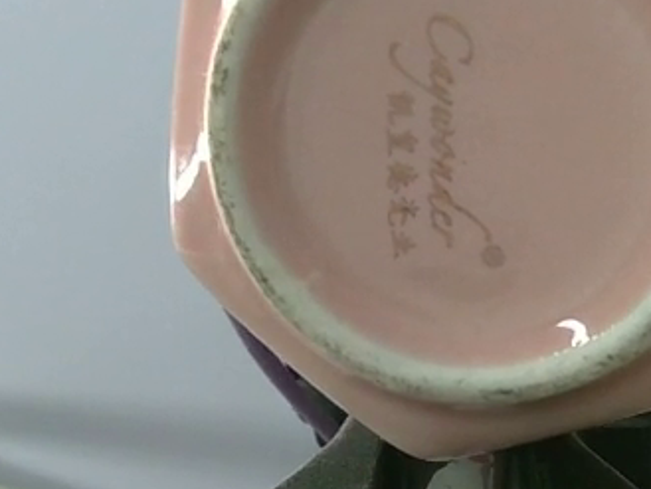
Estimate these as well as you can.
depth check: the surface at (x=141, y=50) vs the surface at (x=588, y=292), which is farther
surface at (x=141, y=50)

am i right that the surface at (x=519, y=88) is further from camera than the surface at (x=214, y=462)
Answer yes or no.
No

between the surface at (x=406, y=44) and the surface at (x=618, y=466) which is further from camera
surface at (x=618, y=466)

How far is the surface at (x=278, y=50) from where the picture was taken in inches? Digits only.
2.9

